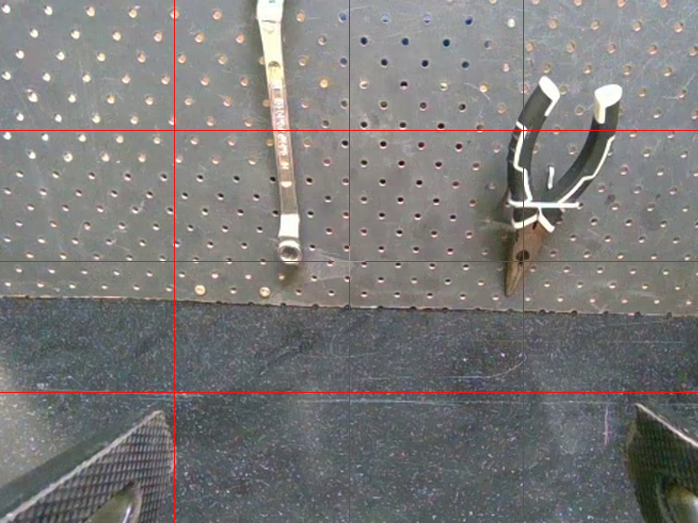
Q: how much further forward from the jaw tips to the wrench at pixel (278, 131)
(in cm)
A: 23.4
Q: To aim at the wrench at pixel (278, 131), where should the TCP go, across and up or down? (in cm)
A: 8.6 to the left and 1.4 up
